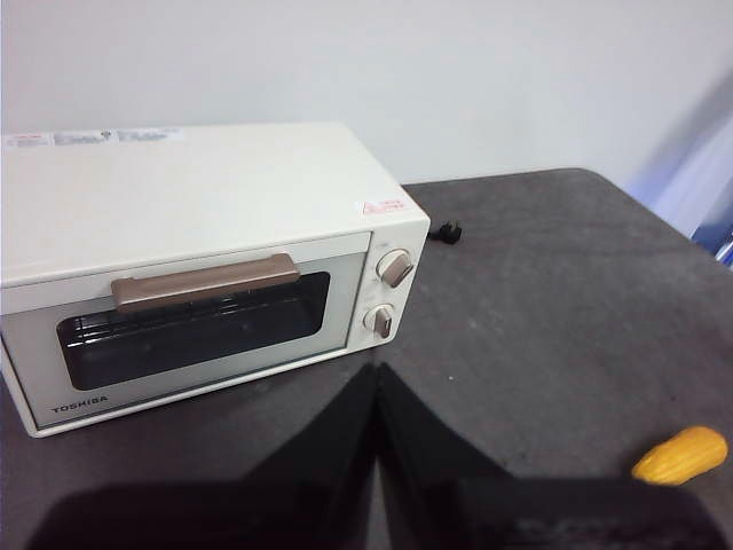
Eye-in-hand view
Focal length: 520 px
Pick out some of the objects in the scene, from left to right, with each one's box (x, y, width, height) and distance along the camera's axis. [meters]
- white toaster oven: [1, 123, 428, 314], 0.380 m
- black power plug: [427, 221, 36, 24], 0.822 m
- yellow corn cob: [632, 426, 96, 59], 0.545 m

